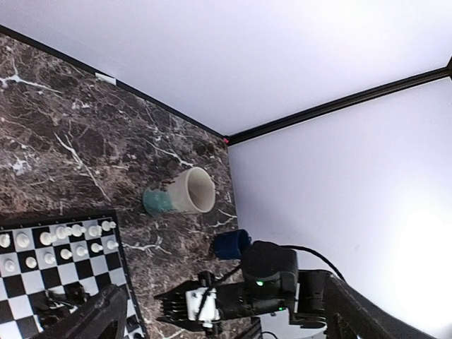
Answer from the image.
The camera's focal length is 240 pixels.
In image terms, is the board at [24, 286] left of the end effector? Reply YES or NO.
YES

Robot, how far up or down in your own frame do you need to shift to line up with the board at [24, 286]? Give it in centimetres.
down by 16.1 cm

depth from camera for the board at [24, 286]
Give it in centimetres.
approximately 23.9 cm

